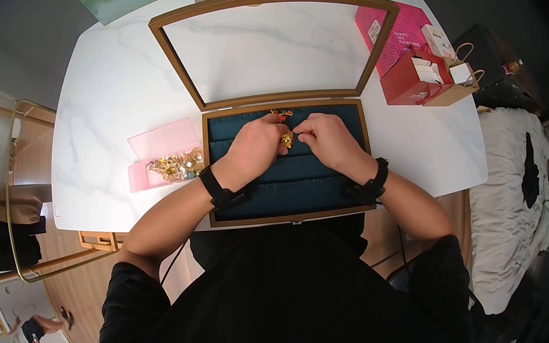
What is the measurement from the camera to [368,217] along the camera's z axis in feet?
3.68

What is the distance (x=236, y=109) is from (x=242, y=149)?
13.9 centimetres

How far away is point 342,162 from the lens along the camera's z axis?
33.4 centimetres

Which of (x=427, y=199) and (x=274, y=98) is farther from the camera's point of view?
(x=274, y=98)

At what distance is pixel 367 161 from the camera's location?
324mm

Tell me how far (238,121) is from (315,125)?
17.1cm

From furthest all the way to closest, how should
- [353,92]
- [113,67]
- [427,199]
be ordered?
[113,67]
[353,92]
[427,199]

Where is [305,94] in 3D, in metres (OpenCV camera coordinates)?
(0.068, -0.162, 0.422)

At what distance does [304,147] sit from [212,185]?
0.21 m

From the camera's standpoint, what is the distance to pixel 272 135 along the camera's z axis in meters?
0.34

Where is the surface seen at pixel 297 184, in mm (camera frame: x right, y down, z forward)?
(47, 26, 423)

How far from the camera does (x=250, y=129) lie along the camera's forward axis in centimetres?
34.3

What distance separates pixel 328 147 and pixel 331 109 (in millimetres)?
143

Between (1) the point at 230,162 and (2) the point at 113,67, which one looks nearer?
(1) the point at 230,162

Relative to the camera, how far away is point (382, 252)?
104.1 centimetres

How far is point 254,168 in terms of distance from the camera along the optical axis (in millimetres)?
334

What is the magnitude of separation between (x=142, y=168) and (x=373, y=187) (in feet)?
1.65

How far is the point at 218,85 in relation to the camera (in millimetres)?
468

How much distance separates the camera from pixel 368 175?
31.9 centimetres

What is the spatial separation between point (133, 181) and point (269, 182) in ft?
1.11

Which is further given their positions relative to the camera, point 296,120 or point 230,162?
point 296,120

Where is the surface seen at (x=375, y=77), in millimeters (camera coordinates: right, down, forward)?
(263, -245, 461)

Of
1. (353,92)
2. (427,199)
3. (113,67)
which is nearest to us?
(427,199)
